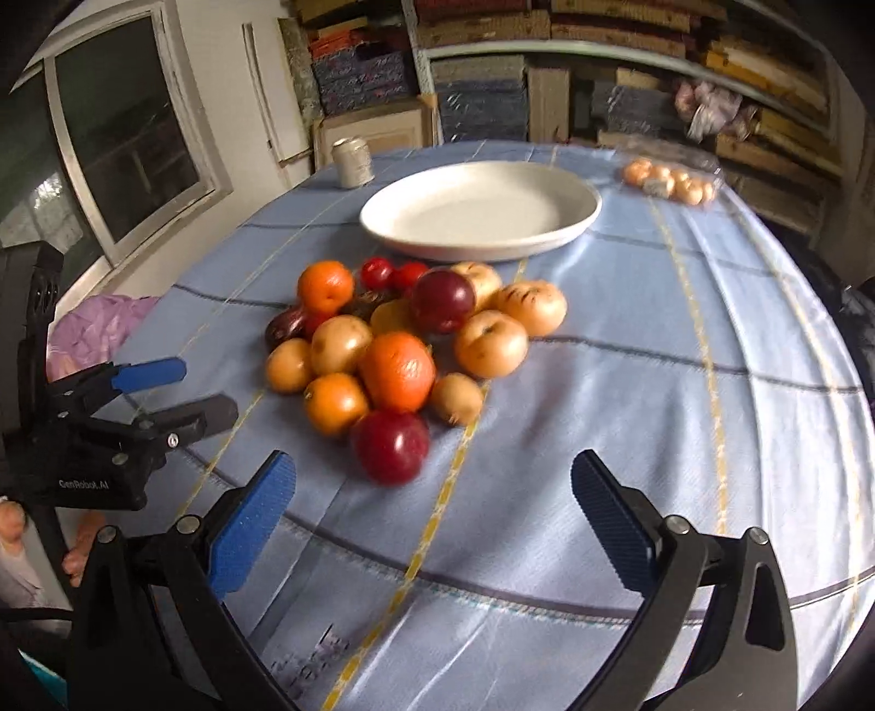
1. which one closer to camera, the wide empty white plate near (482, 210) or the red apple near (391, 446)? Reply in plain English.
Of the wide empty white plate near (482, 210) and the red apple near (391, 446), the camera is closer to the red apple.
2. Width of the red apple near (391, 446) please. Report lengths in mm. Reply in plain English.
For the red apple near (391, 446), the width is 37 millimeters.
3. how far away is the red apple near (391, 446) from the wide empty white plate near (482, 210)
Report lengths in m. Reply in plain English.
The estimated distance from the red apple near (391, 446) to the wide empty white plate near (482, 210) is 0.310 meters.
